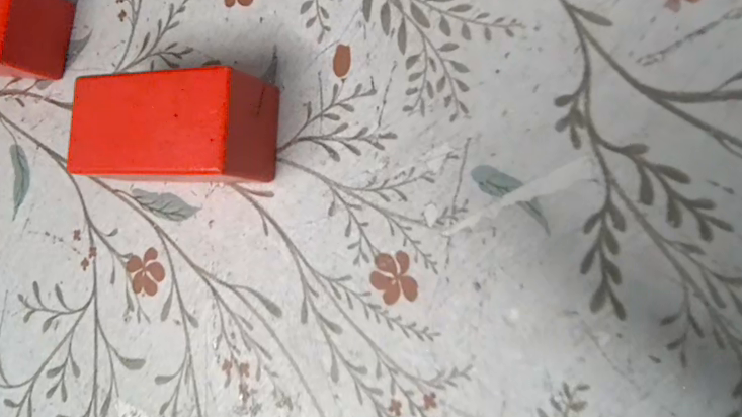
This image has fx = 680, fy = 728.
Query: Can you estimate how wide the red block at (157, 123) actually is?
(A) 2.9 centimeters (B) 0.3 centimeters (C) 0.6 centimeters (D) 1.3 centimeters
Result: A
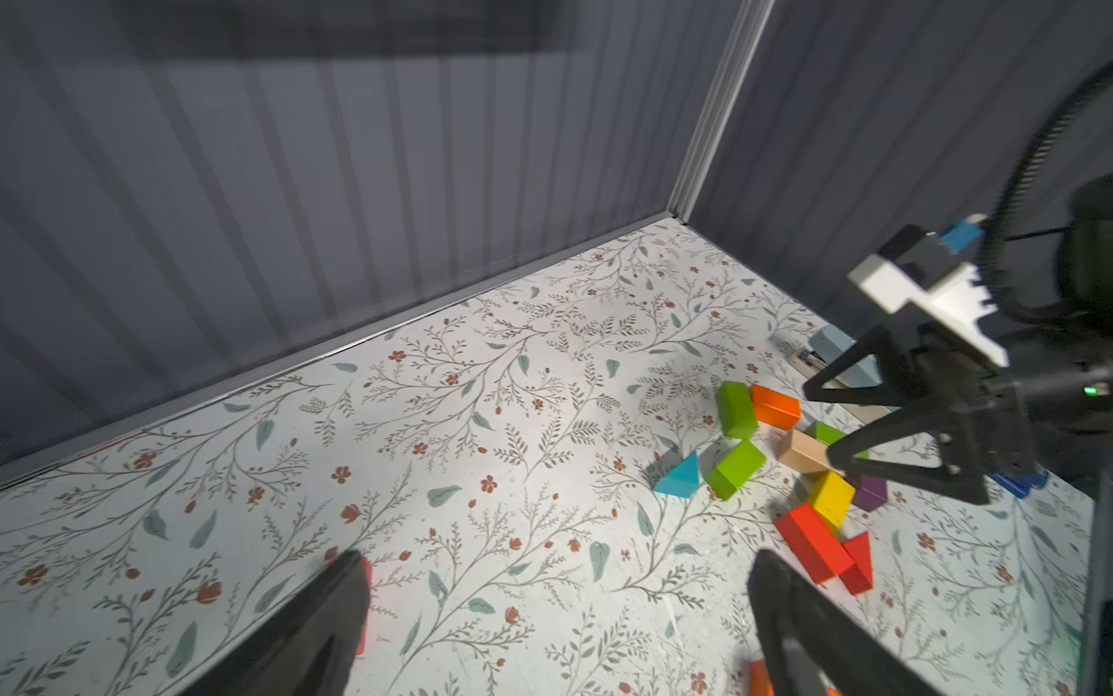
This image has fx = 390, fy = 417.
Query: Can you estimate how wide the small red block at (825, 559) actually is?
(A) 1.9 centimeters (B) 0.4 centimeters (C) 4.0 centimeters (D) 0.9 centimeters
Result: C
